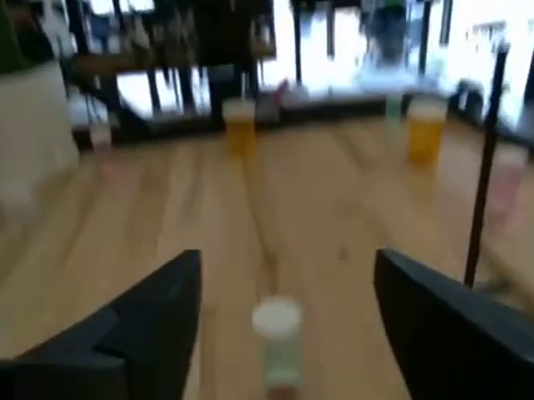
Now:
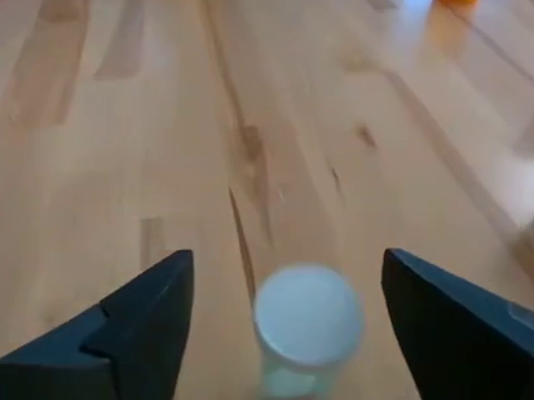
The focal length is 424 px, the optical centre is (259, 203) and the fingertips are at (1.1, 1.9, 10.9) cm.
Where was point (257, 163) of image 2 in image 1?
[273, 274]
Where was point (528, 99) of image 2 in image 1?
[464, 225]
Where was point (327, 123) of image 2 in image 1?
[320, 247]
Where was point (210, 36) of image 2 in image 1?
[247, 196]
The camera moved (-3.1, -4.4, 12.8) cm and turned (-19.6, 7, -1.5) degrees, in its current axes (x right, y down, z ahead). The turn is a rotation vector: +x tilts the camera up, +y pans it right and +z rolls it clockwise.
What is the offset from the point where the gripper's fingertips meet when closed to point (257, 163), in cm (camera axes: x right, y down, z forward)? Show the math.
Match in image 1: (273, 274)
Lens distortion: small
Without the rotation = (273, 274) rotated by (19.6, -7, 1.5) degrees = (221, 127)
Shift in x = 221 - 257 = -36 px
Pixels from centre = 221 - 259 = -38 px
Depth = (focal length * move right - pixels from centre * move ahead) / shift = (424 * (-3.1) - (-38) * 12.8) / (-36) = (-1314.4 - (-486.4)) / (-36) = -828 / (-36) = 23.0 cm
Right of the camera = (x - centre x) * depth / focal length = (257 - 259) * 23.0 / 424 = -0.1 cm
Down from the camera = (y - centre y) * depth / focal length = (163 - 203) * 23.0 / 424 = -2.2 cm
From the fingertips = (right, down, depth) - fingertips = (-0.1, -2.2, 23.0) - (1.1, 1.9, 10.9) = (-1.2, -4.1, 12.1) cm
Between the fingers? no
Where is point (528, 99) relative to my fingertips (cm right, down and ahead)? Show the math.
Match in image 1: (464, 225)
Lens distortion: small
Without the rotation = (464, 225) rotated by (19.6, -7, 1.5) degrees = (411, 84)
Shift in x = 411 - 528 = -117 px
Pixels from centre = 411 - 259 = 152 px
Depth = (focal length * move right - pixels from centre * move ahead) / shift = (424 * (-3.1) - 152 * 12.8) / (-117) = (-1314.4 - 1945.6) / (-117) = -3260 / (-117) = 27.9 cm
Right of the camera ~ 17.9 cm
Down from the camera ~ -7.0 cm
From the fingertips = (right, down, depth) - fingertips = (17.9, -7.0, 27.9) - (1.1, 1.9, 10.9) = (16.8, -8.9, 17.0) cm
Between the fingers? no
